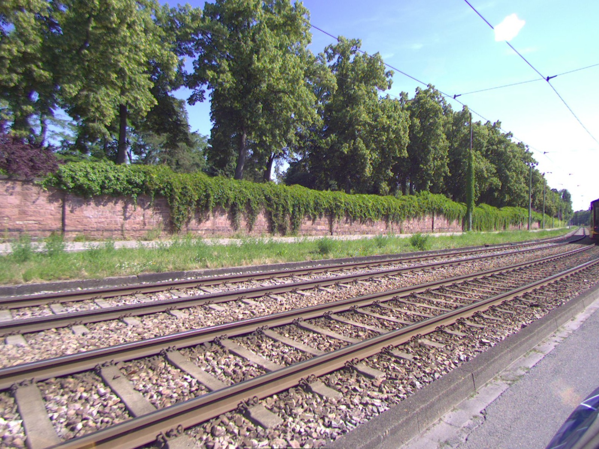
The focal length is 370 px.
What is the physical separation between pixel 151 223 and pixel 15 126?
3377cm

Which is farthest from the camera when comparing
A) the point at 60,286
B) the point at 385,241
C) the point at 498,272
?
the point at 385,241

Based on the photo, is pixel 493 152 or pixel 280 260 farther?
pixel 493 152

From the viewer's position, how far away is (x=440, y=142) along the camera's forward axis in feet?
132

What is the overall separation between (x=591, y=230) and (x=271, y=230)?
23642mm

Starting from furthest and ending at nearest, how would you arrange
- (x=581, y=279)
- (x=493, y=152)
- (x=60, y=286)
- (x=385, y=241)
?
(x=493, y=152) → (x=385, y=241) → (x=581, y=279) → (x=60, y=286)

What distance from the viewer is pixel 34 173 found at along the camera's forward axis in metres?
12.3

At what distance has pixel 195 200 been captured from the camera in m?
16.6

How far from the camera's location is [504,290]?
8.27m

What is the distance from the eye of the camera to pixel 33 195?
12.5 m

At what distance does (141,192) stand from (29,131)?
116ft

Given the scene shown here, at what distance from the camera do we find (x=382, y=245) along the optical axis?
15047 millimetres

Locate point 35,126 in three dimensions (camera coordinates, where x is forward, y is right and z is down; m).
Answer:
(40.45, -29.09, -10.42)

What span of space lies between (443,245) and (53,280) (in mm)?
15865

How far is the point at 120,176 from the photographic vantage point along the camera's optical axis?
14.2m

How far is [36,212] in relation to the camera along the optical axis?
1258 centimetres

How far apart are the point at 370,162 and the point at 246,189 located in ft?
55.0

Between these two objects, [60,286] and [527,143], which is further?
[527,143]

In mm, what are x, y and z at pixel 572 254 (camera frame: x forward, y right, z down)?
(18699, 13565, 1414)

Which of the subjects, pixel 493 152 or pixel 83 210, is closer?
pixel 83 210

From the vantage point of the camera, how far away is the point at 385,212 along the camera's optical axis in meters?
28.3

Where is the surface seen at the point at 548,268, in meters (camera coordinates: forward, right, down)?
(12.67, 8.38, 1.41)

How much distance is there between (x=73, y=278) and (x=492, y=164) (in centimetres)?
5282
